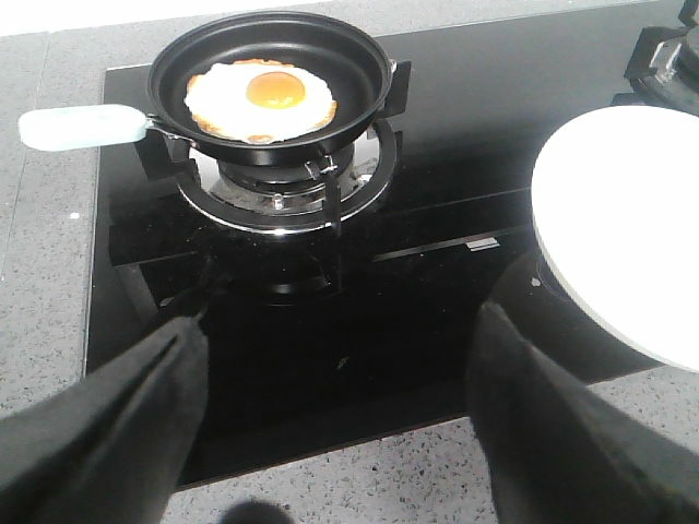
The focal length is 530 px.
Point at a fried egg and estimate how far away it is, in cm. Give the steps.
Location: (263, 98)
Opposite edges: (185, 101), (334, 101)
Size in the image = 334 − 185 = 149 px
Physical size ≈ 10.3 cm
Depth = focal length × physical size ÷ size in the image = 530 × 10.3 ÷ 149 = 36.6 cm
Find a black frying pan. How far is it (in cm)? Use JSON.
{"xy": [360, 66], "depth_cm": 39.7}
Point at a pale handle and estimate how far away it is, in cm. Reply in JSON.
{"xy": [76, 124], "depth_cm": 28.7}
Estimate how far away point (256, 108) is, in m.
0.362
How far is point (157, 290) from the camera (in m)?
0.352
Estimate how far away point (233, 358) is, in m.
0.318
